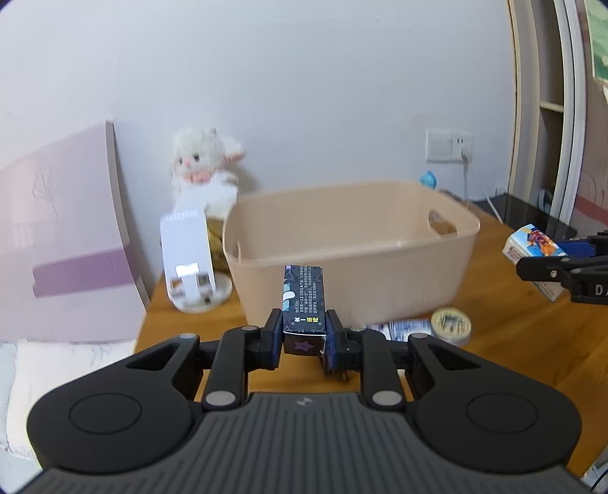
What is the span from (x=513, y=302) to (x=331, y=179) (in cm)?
50.3

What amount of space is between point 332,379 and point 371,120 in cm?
59.6

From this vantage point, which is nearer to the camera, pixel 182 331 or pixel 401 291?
pixel 401 291

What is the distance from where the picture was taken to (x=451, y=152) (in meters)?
0.712

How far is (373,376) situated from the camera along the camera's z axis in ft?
0.230

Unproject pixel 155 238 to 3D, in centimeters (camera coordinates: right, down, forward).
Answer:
(-38.8, -2.4, 66.3)

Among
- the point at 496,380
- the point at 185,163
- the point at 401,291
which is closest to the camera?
the point at 496,380

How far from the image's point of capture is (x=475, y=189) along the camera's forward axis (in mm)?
790

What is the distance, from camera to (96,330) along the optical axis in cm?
60.3

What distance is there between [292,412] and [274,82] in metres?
0.647

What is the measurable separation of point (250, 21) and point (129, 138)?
0.385m

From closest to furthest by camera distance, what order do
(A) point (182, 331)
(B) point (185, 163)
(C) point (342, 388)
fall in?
(C) point (342, 388), (A) point (182, 331), (B) point (185, 163)

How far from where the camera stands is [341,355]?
9.7 cm

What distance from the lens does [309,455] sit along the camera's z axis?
0.043 m

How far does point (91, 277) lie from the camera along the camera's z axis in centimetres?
55.1

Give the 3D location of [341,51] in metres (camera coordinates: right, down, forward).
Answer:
(0.085, -0.459, 0.542)

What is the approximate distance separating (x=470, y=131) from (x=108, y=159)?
0.963m

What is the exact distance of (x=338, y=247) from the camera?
47.6 centimetres

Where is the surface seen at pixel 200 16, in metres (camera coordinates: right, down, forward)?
(-0.232, -0.514, 0.441)

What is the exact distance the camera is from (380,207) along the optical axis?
45.6 cm

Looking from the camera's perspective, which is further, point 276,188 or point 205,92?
point 276,188

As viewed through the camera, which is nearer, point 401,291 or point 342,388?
point 342,388

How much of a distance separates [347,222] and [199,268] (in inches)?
9.52
